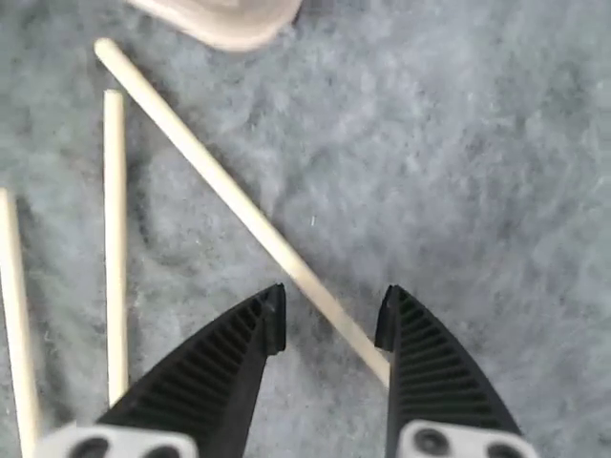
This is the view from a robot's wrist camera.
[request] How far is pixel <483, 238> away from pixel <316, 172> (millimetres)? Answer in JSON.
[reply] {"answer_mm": 58}
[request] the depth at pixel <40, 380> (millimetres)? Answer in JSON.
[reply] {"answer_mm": 135}
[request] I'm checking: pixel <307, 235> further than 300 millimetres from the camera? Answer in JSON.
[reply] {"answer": false}
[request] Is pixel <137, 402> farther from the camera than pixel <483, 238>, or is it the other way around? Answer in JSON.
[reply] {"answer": "pixel <483, 238>"}
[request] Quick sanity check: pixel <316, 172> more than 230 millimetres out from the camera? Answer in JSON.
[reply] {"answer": false}
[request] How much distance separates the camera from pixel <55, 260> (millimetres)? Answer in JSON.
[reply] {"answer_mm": 130}
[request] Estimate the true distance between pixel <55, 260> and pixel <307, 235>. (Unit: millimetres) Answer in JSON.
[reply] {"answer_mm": 76}
